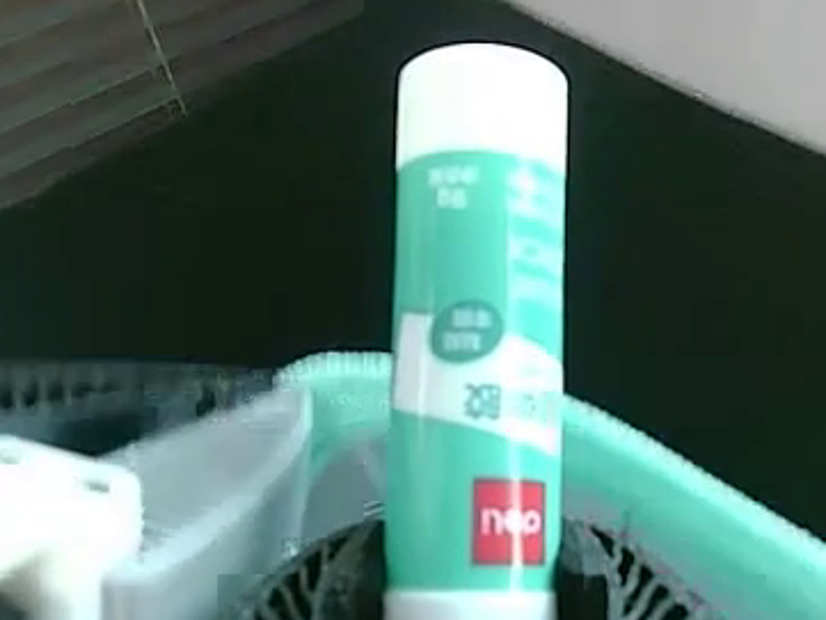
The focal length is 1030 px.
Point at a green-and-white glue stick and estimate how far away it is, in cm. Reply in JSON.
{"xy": [472, 504], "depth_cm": 12.3}
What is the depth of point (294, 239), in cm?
53.4
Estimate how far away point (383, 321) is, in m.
0.490
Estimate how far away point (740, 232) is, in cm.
50.8
